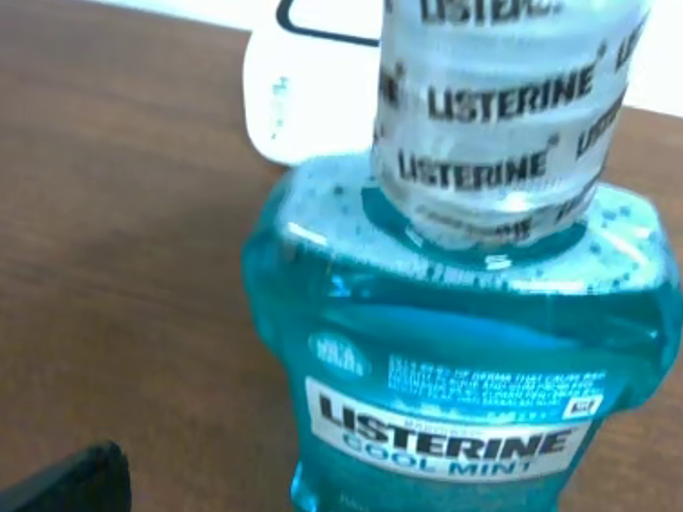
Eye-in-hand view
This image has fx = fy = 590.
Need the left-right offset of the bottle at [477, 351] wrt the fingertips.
0.4 inches to the right
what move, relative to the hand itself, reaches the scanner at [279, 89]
2.5 inches to the left, 1.1 inches up, 8.7 inches forward
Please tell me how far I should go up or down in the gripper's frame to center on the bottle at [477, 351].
0.8 inches up
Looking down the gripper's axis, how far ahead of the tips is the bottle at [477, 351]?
~0.2 inches
